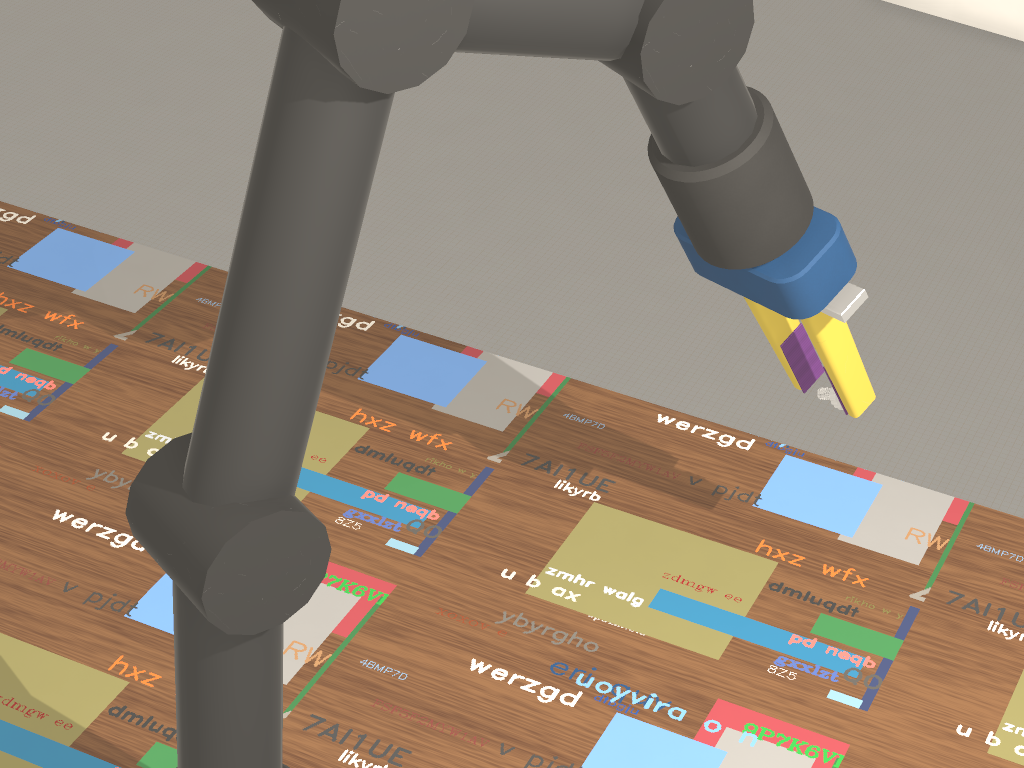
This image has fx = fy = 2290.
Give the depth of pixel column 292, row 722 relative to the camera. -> 1077mm
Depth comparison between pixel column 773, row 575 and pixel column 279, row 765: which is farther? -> pixel column 773, row 575
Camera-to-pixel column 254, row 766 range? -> 943mm
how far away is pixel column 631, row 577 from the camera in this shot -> 1182mm
